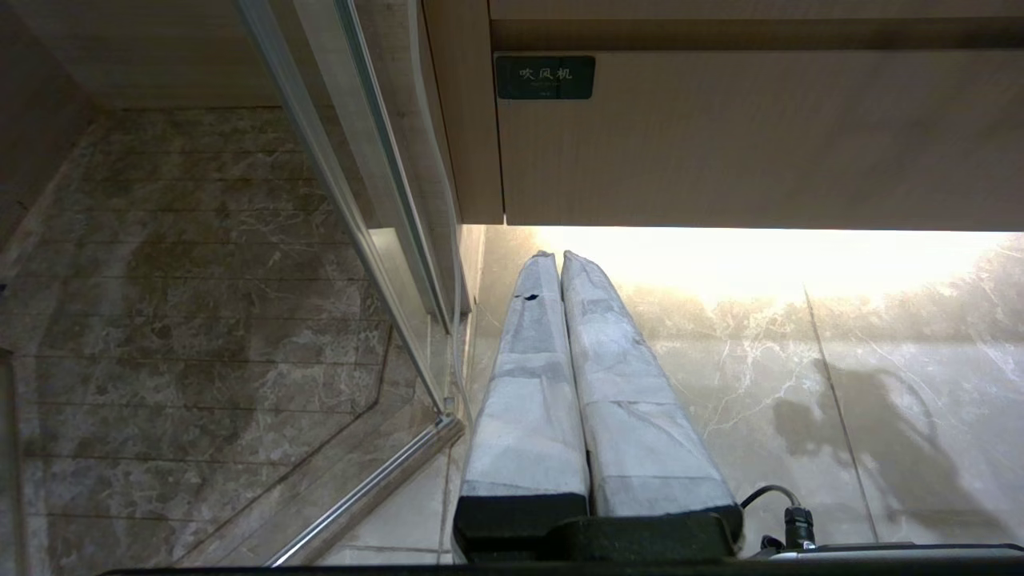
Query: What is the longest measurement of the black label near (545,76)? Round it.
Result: 10 centimetres
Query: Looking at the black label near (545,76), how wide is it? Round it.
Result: 4 centimetres
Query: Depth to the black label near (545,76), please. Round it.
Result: 50 centimetres
